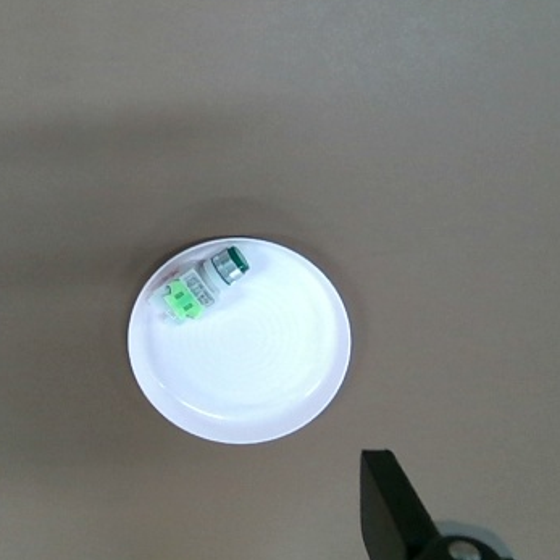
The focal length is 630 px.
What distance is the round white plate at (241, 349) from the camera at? 53.4 cm
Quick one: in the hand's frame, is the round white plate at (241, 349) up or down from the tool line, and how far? 7.9 cm down
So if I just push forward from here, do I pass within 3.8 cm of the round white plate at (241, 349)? No
